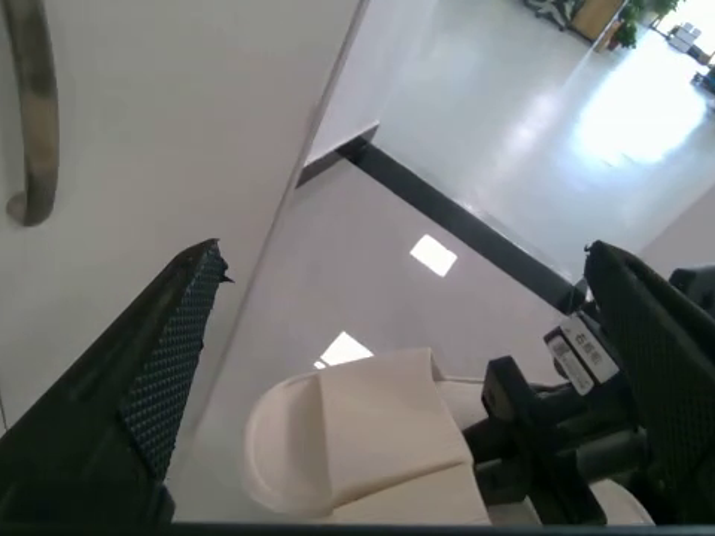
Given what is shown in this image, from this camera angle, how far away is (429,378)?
0.986 ft

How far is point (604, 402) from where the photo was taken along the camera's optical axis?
0.22 meters

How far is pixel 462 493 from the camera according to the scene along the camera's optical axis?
0.24 metres

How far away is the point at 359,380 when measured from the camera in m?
0.30

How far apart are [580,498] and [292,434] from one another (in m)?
0.16

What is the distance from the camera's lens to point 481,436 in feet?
0.93

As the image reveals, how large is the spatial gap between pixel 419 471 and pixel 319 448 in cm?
5.7

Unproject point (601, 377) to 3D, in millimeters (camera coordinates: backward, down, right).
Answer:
(-213, 49, 109)

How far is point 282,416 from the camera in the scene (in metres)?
0.29

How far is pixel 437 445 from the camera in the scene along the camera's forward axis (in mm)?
266

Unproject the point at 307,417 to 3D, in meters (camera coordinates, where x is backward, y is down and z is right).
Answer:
(-0.290, 0.089, -0.030)

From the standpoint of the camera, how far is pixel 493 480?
0.27 metres

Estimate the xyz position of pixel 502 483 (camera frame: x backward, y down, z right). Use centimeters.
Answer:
(-27.1, 12.2, 8.2)

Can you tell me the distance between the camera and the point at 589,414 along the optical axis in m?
0.27
